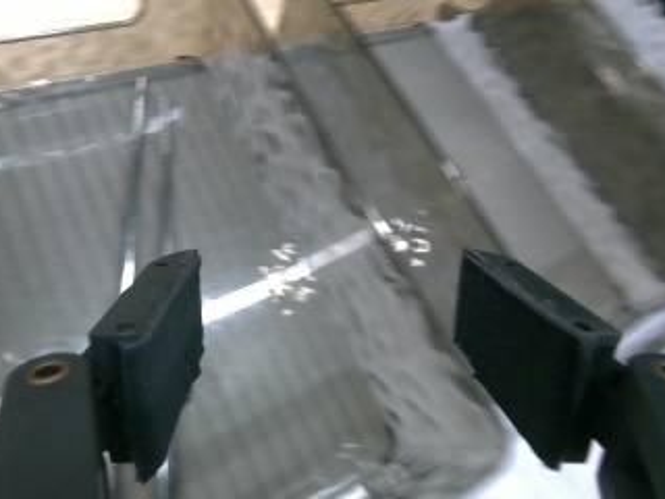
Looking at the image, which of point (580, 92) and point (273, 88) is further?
point (580, 92)

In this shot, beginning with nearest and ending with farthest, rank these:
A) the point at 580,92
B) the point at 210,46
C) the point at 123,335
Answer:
the point at 123,335
the point at 210,46
the point at 580,92

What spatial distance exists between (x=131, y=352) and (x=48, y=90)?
23.3 cm

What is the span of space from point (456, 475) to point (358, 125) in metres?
0.169

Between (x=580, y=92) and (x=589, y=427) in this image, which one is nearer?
(x=589, y=427)

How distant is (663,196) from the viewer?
0.276 m

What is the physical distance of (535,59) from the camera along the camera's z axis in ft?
1.020

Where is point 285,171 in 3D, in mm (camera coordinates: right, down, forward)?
(-24, -39, 226)

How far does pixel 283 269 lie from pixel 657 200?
8.79 inches

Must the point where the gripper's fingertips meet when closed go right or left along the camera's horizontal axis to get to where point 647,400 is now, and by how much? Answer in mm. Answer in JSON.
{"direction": "right", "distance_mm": 41}

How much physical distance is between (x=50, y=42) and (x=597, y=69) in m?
0.309

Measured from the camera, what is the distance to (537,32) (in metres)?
0.304

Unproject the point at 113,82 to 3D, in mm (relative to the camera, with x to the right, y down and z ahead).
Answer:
(-125, -96, 246)

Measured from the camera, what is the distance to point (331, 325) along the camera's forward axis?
0.233m

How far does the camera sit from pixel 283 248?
24.1cm

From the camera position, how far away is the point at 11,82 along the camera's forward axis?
0.727 feet

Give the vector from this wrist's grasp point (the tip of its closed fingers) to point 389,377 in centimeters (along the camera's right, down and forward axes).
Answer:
(2.6, 5.1, 9.4)

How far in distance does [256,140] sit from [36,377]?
199mm

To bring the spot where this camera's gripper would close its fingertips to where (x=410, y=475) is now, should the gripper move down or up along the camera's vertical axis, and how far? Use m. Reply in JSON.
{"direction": "down", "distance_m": 0.081}

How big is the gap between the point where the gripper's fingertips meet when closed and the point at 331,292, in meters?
0.114

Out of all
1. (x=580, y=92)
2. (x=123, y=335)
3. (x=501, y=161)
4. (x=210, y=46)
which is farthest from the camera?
(x=501, y=161)

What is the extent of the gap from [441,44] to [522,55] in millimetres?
70

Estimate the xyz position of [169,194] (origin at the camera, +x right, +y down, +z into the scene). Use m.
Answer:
(-0.086, -0.029, 0.231)

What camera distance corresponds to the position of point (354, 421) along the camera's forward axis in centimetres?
21.8

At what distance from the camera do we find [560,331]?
7.3cm

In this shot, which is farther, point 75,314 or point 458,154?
point 458,154

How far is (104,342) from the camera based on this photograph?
0.064 metres
